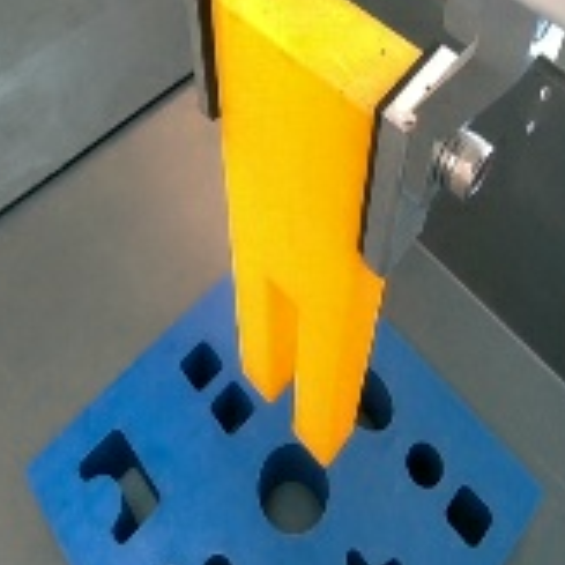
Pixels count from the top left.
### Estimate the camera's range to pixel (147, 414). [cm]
34.7

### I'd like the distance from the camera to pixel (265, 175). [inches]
5.9

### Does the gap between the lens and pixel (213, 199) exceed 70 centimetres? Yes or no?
No

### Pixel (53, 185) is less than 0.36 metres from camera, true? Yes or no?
No

